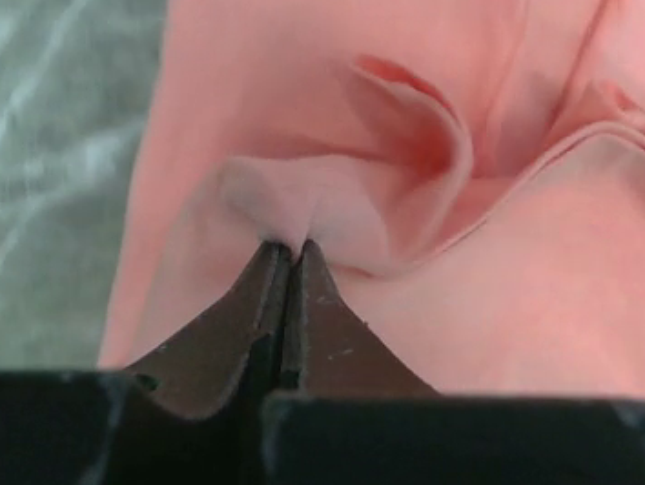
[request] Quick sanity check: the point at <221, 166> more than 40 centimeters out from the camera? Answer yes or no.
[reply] no
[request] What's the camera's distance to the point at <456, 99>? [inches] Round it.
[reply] From the lens, the point at <456, 99> is about 9 inches away.
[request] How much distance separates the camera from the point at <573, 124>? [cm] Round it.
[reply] Measured from the camera, the point at <573, 124> is 25 centimeters away.
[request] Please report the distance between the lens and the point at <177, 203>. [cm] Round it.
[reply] From where the picture was taken, the point at <177, 203> is about 22 centimeters away.
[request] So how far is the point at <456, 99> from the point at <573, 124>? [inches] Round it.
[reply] The straight-line distance between the point at <456, 99> and the point at <573, 124> is 2 inches.
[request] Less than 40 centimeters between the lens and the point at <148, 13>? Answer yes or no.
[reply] yes
